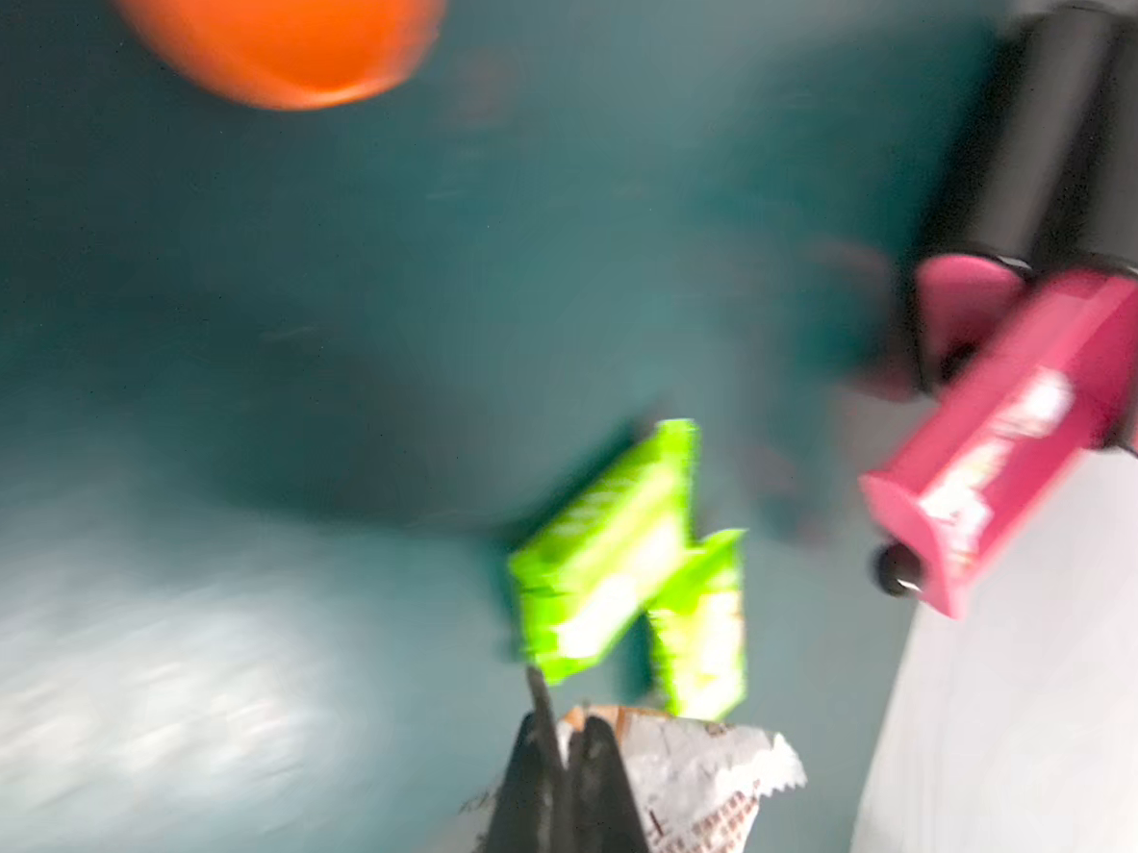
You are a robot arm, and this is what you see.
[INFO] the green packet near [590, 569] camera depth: 7.8in
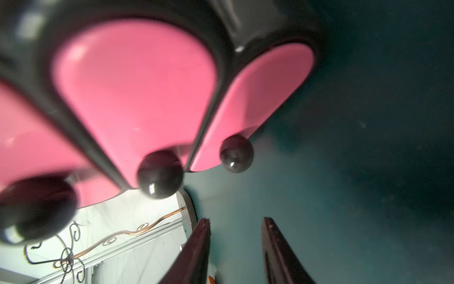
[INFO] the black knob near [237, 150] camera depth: 4.8in
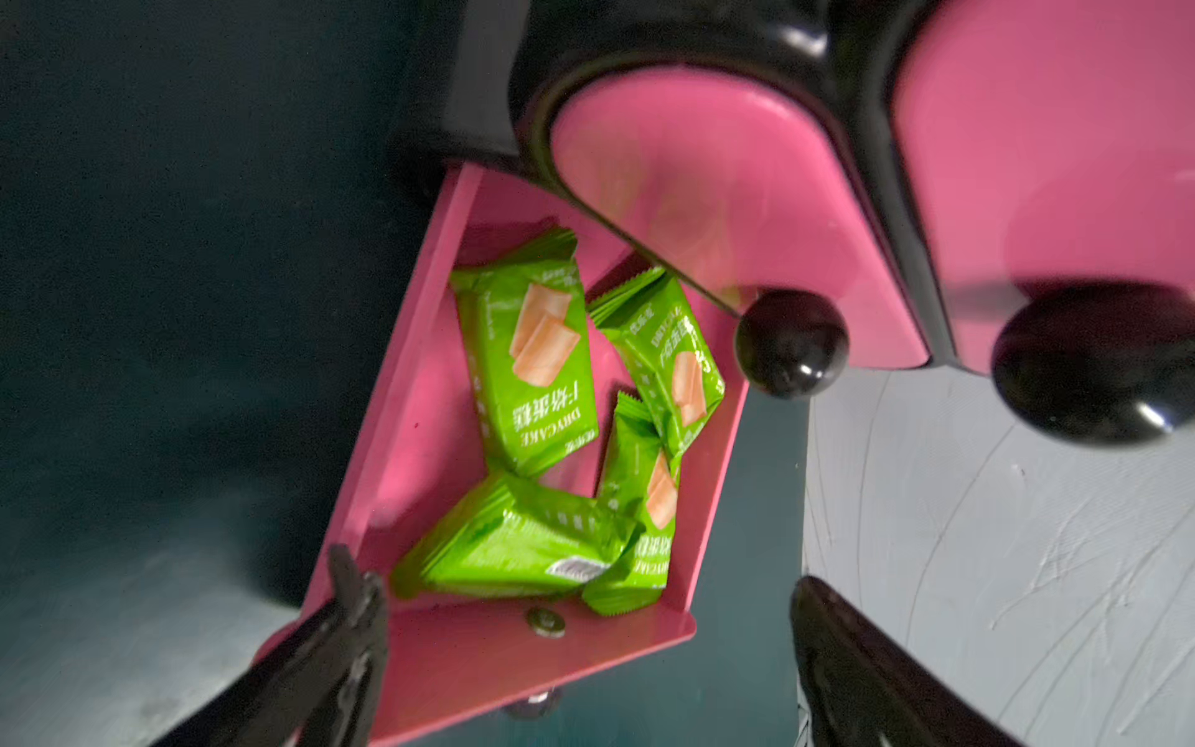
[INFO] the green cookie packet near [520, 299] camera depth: 5.2in
